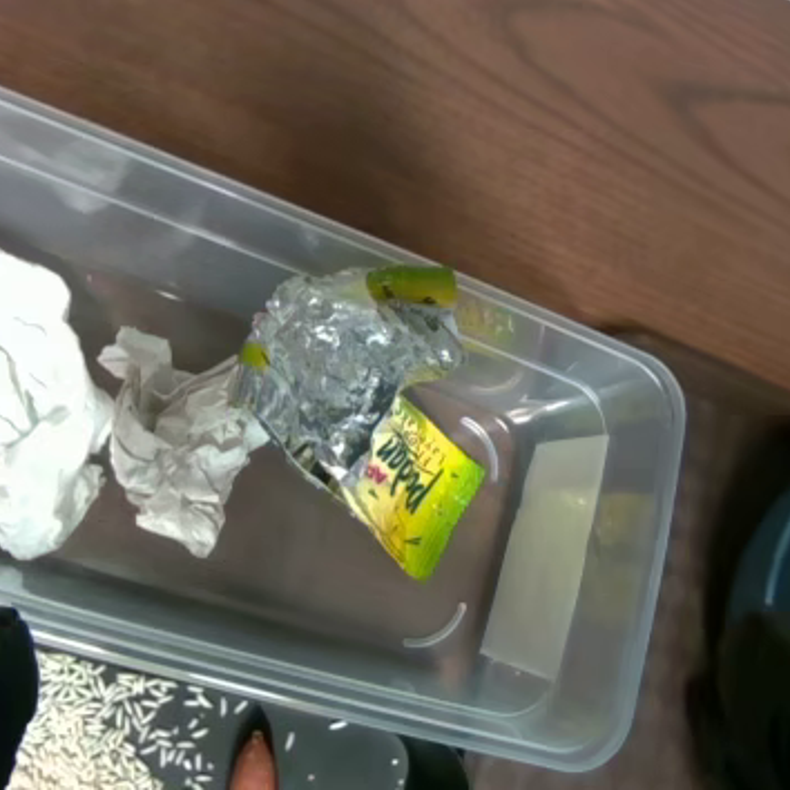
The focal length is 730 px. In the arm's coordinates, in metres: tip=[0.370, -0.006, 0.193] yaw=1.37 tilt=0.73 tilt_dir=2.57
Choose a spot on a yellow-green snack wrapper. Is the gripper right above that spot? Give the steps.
Yellow-green snack wrapper: pixel (416, 480)
Spot straight below the gripper: (214, 578)
Error right in the image ≈ 0.078 m
Error up in the image ≈ 0.039 m
Image right, in the arm's axes = (cos(yaw), sin(yaw)) = (cos(1.37), sin(1.37)) = (0.199, 0.980)
Image up, in the arm's axes = (-sin(yaw), cos(yaw)) = (-0.980, 0.199)
Move = error right × image right + error up × image up = 0.078 × (0.199, 0.980) + 0.039 × (-0.980, 0.199) = (-0.023, 0.084) m
Goal = tip + move = (0.370, -0.006) + (-0.023, 0.084) = (0.347, 0.078) m
Length of the move = √((-0.023)² + 0.084²) = 0.087 m
Lined up (within 0.02 m)? 0.087 ≥ 0.02, so no
